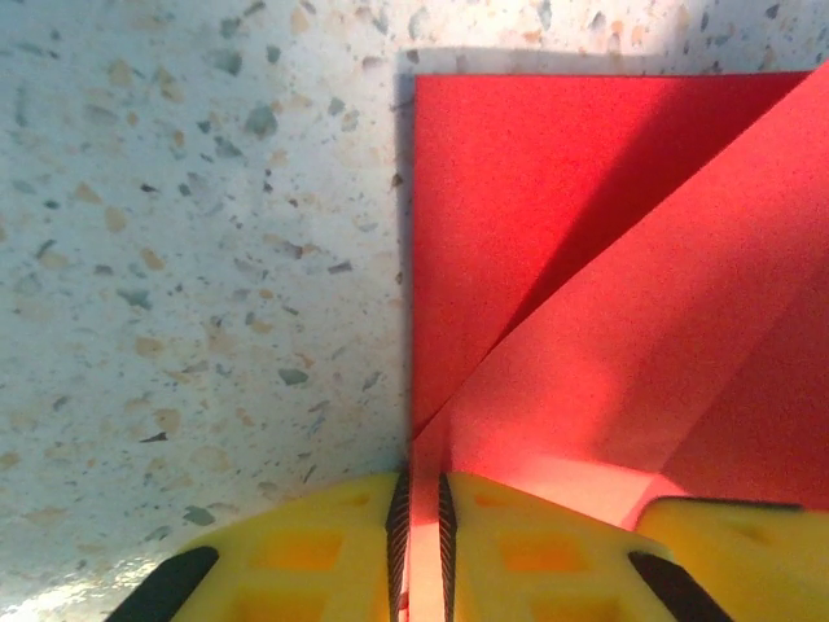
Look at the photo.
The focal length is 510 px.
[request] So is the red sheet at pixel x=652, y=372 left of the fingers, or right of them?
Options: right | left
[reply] right
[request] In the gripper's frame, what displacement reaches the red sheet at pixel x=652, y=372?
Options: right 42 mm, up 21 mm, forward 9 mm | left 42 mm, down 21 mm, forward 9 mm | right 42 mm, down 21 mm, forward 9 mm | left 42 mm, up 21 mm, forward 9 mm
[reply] right 42 mm, up 21 mm, forward 9 mm
